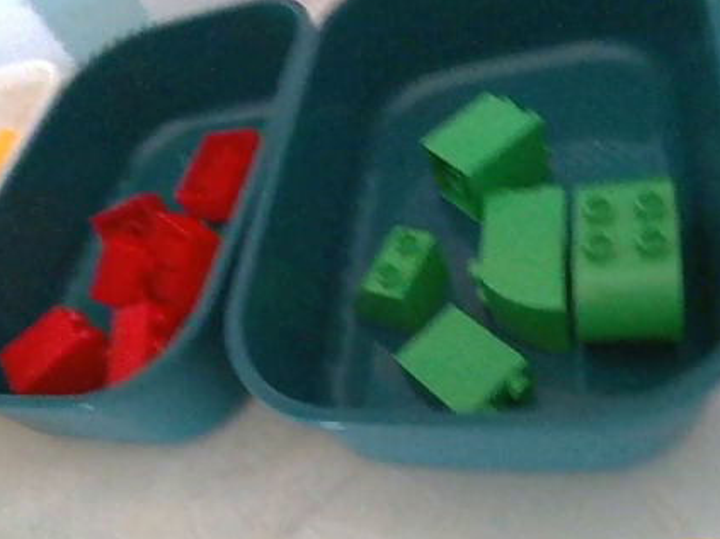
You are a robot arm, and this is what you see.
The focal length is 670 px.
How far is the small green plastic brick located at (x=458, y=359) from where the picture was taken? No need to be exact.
25 cm
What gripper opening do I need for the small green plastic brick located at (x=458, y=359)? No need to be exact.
4 cm
